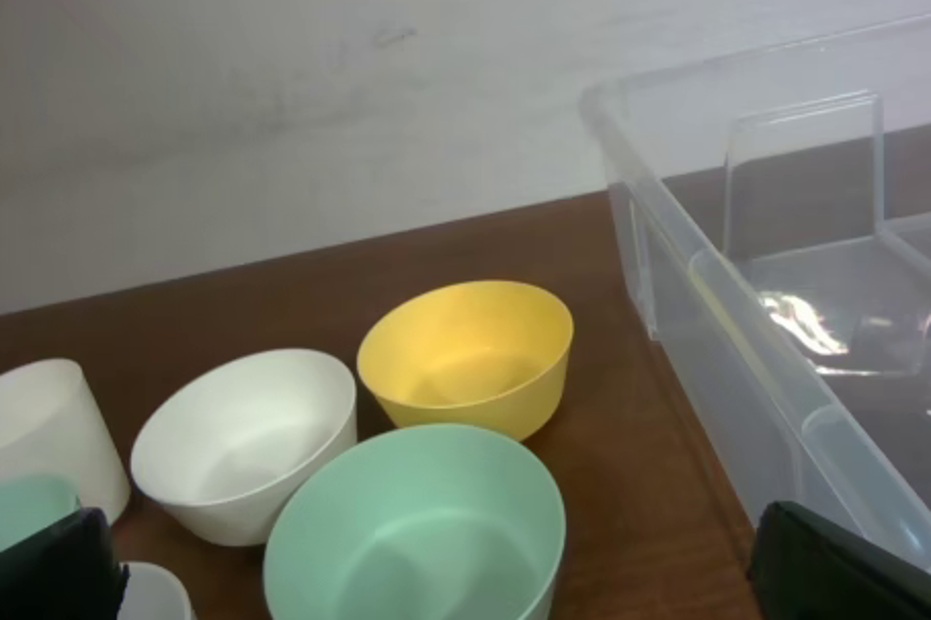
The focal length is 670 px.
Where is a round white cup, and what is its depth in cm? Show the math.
Position in the image: (251, 428)
Edge pixels: (174, 516), (319, 354)
Apparent size = √((319 − 174)² + (516 − 354)²) = 217 px
Real size ≈ 11.6 cm
Depth = focal length × real size / apparent size = 670 × 11.6 / 217 = 35.8 cm
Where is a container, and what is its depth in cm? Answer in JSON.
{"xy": [854, 171], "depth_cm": 43.3}
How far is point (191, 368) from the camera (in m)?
0.50
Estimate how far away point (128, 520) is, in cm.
36.8
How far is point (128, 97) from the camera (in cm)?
57.5
